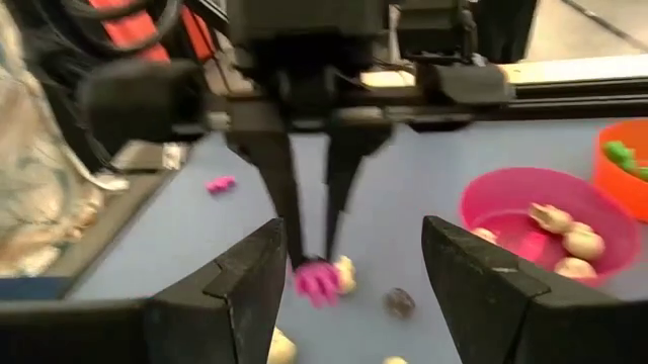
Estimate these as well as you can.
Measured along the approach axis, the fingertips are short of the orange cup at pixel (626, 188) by 6.4 in.
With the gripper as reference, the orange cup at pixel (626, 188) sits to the right.
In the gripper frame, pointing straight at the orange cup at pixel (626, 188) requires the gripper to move down.
